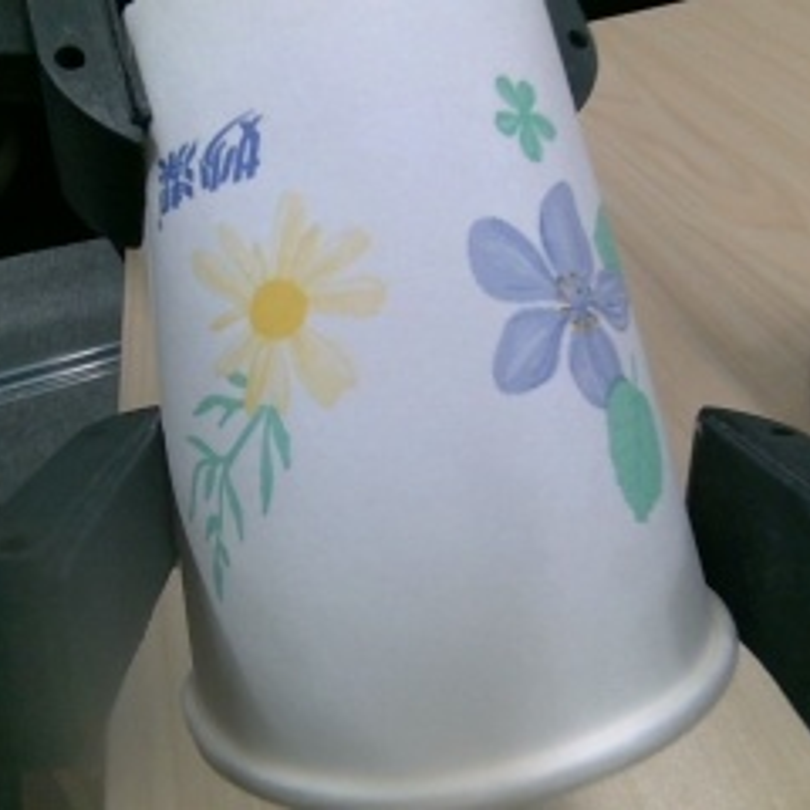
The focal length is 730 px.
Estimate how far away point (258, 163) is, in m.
0.070
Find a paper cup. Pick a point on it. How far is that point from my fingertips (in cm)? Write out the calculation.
Where the fingertips would meet: at (423, 460), depth ≈ 11.2 cm
Paper cup: at (464, 639), depth ≈ 6.4 cm
Forward = object depth - fingertip depth = 6.4 - 11.2 = -4.8 cm
Right of the fingertips ≈ 0.0 cm
Down from the fingertips ≈ 1.2 cm
Distance = √(forward² + right² + down²) = √((-4.8)² + 0.0² + 1.2²) = 4.9 cm
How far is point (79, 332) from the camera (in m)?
1.550
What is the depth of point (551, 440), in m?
0.066
